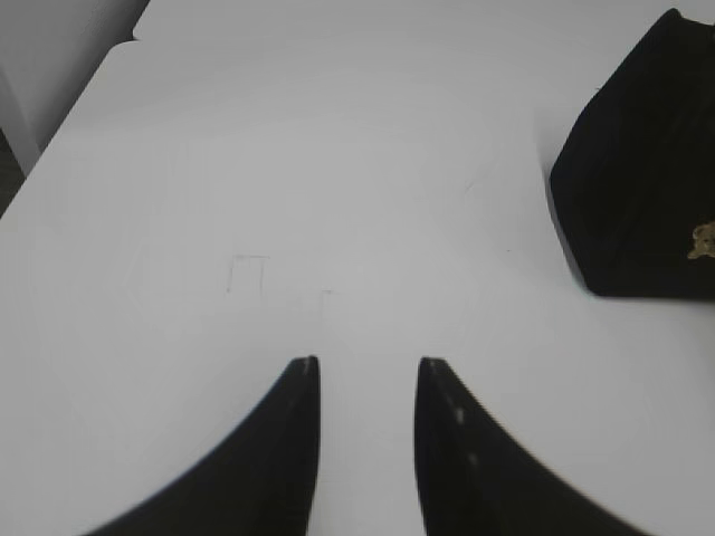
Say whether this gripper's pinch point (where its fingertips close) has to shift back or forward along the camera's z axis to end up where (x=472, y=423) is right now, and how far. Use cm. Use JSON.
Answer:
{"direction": "back", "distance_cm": 3.1}

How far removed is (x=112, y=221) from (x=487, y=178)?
1.070ft

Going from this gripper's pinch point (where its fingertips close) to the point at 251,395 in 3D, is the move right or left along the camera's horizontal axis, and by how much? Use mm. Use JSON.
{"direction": "left", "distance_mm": 71}

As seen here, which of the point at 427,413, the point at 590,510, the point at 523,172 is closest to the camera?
the point at 590,510

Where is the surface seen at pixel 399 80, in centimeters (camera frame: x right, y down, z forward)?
(4.3, -19.2, 61.3)

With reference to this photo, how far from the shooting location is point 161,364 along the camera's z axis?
36.4cm

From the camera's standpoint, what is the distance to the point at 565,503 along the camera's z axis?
6.9 cm

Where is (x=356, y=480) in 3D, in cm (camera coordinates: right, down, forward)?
(-0.2, 12.9, 31.2)

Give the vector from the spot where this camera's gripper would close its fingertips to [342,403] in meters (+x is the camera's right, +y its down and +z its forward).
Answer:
(-0.014, 0.062, 0.224)

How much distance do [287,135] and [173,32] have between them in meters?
0.259

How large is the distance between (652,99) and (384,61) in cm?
35.3

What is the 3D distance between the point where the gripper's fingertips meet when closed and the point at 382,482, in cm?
21.7

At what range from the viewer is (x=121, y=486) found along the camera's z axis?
0.311m

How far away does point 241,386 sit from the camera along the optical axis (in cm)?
35.3

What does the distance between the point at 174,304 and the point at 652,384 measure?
32.9 cm

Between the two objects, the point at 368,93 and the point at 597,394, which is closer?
the point at 597,394

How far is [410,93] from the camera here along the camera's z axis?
595mm

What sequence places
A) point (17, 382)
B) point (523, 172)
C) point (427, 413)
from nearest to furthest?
point (427, 413)
point (17, 382)
point (523, 172)

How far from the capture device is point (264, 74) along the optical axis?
2.023ft

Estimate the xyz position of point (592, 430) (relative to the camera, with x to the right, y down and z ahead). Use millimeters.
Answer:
(140, 108, 335)

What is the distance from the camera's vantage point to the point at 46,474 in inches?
12.31

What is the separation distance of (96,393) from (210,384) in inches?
2.78

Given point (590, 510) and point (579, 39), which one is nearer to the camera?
point (590, 510)

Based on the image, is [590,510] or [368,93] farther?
[368,93]

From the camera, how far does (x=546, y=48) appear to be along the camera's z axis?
0.666 meters

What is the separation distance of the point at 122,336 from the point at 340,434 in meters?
0.167

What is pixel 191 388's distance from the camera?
353 mm
